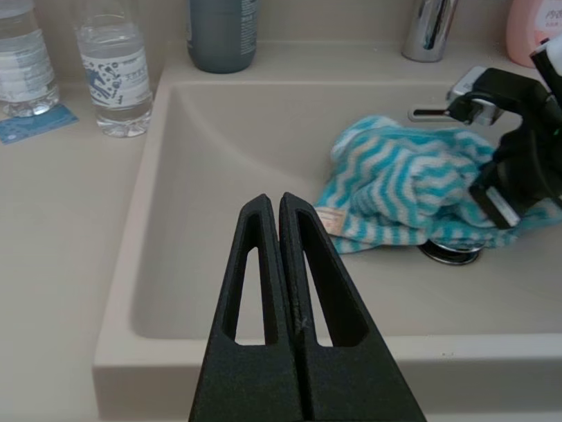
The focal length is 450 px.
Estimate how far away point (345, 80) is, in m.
0.47
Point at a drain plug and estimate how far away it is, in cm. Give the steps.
Position in the image: (448, 251)
Endpoints: (419, 249), (476, 259)
Span in pixels = √((476 - 419)² + (259 - 249)²) = 58 px
Physical span ≈ 5.3 cm
Distance = focal length · physical span / span in pixels = 450 · 5.3 / 58 = 41.1 cm
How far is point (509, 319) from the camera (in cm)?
38.4
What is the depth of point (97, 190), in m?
0.41
